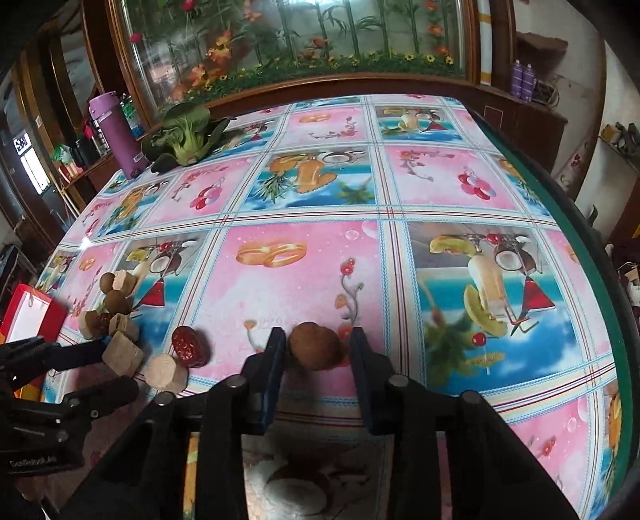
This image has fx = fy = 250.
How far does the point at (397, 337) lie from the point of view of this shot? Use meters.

0.126 m.

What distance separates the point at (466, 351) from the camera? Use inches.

4.4 in.

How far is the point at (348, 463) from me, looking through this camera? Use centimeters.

8.8 cm.

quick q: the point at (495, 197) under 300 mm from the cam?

Yes.

